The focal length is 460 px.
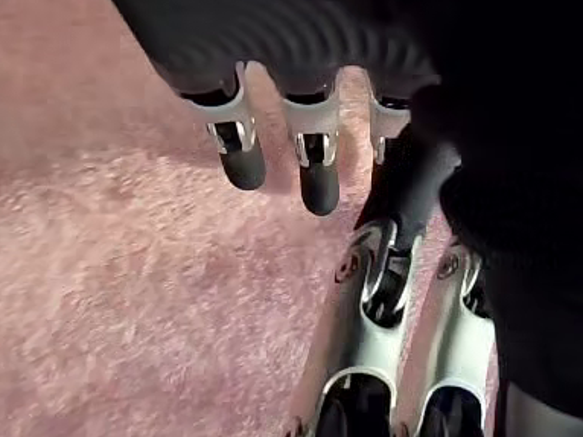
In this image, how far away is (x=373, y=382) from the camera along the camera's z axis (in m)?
0.08

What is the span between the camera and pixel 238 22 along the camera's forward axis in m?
0.08

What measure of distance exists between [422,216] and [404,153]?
1.7 cm

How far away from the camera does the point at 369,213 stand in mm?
112

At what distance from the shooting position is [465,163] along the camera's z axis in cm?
6.0

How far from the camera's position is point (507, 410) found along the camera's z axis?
0.06 meters

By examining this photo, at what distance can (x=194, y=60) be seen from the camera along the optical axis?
91mm

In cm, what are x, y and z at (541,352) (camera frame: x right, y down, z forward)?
(3.2, 1.7, 5.4)

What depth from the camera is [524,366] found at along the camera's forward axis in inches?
2.24

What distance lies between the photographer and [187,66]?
93mm

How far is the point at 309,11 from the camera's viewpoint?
0.238 ft

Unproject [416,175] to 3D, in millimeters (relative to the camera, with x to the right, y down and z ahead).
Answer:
(30, -10, 109)

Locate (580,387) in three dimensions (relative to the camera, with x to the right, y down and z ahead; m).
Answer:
(0.036, 0.021, 0.051)

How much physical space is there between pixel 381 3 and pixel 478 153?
2.4cm
